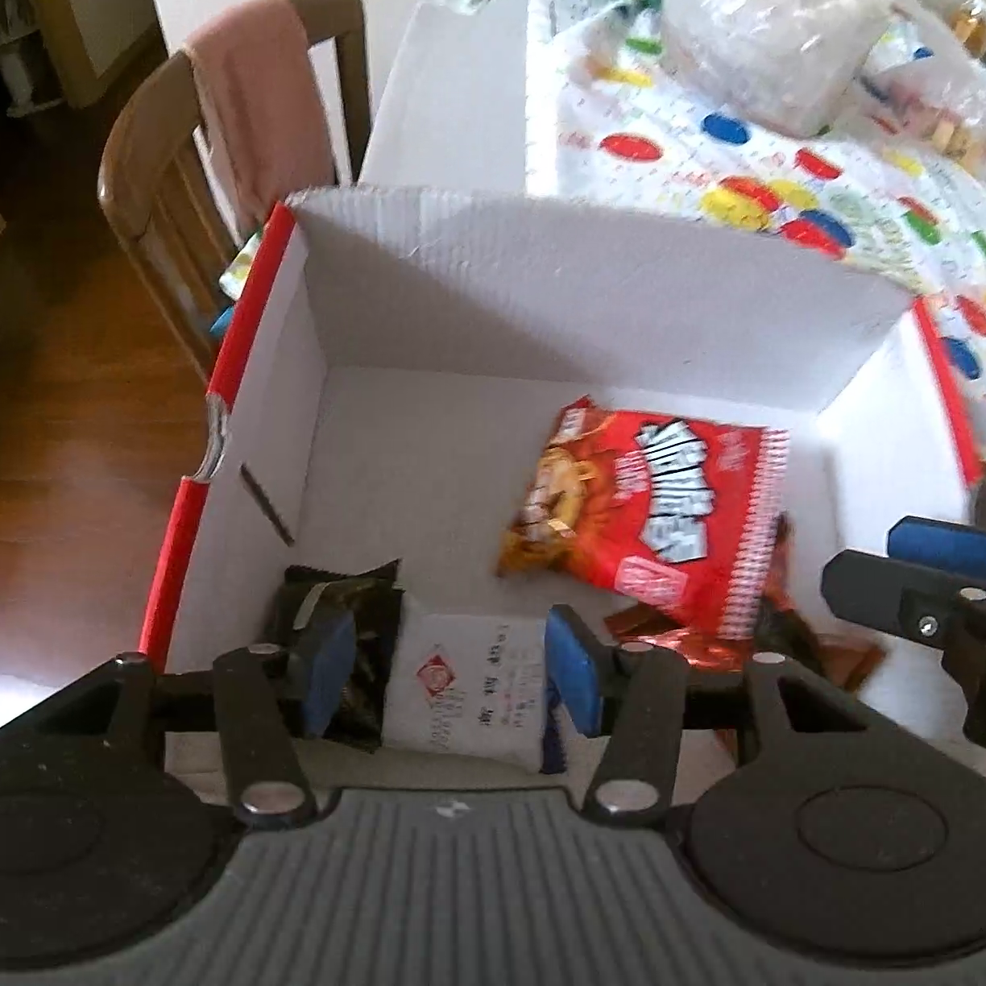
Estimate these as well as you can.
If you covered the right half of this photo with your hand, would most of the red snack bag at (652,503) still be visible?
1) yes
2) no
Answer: 2)
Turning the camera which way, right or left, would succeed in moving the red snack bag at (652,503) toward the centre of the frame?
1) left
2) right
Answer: 2)
